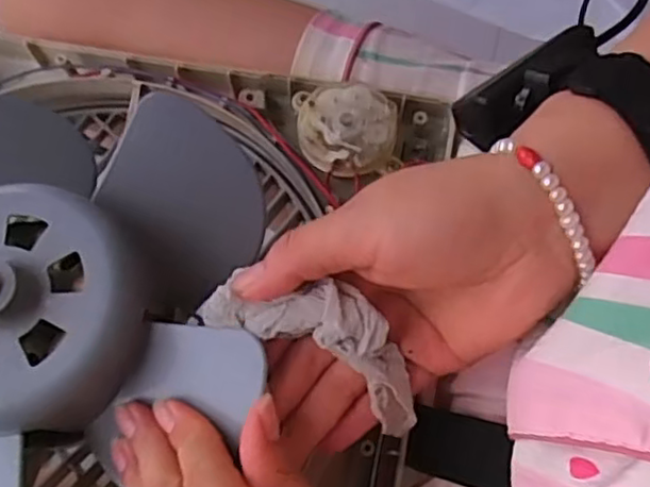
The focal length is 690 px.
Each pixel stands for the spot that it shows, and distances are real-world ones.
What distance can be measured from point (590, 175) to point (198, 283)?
0.183 meters

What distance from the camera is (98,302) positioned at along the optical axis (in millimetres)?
294

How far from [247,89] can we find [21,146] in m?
0.123

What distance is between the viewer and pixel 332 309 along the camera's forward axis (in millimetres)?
262

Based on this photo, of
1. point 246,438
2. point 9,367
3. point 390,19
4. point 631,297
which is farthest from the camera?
point 390,19

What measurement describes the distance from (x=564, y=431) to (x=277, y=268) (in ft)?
0.390

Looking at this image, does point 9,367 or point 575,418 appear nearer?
point 575,418

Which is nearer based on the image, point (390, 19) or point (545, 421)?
point (545, 421)

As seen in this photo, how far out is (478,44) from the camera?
0.993m

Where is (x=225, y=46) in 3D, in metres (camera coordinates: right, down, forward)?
(-0.059, -0.118, 0.417)

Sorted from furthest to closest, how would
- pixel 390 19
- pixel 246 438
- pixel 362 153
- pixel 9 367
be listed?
pixel 390 19, pixel 362 153, pixel 9 367, pixel 246 438

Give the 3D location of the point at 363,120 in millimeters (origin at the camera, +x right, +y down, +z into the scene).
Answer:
(20, -65, 364)

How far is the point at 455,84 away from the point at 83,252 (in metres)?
0.239

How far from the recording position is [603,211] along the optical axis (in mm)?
248

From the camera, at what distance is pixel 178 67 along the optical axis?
1.325 feet

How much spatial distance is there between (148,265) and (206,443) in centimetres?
8.8

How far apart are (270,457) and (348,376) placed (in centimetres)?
4.8

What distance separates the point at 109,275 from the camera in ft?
0.979

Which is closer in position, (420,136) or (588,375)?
(588,375)

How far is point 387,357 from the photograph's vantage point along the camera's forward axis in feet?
0.935

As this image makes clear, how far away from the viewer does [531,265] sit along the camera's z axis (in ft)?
0.799

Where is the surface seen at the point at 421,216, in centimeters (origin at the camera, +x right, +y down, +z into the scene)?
(3.4, -0.9, 23.9)

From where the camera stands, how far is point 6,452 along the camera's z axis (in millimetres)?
295
